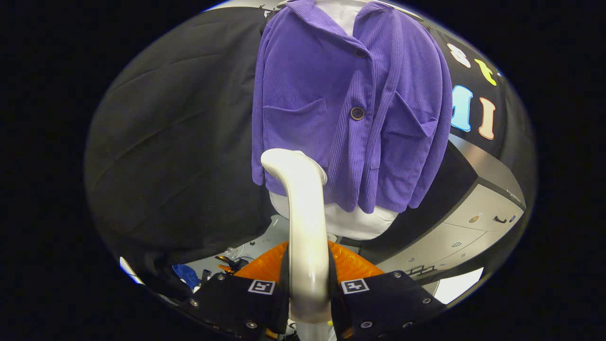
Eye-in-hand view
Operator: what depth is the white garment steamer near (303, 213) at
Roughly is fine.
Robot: 5 inches.
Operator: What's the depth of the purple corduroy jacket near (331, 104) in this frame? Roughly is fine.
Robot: 9 inches.
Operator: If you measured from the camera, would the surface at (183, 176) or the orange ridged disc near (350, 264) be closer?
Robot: The orange ridged disc near (350, 264).
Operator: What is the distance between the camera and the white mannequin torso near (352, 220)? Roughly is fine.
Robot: 12 inches.
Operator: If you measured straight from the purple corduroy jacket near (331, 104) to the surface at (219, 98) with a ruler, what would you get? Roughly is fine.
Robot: 27 inches.
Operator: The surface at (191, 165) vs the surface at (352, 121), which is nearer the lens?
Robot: The surface at (352, 121).
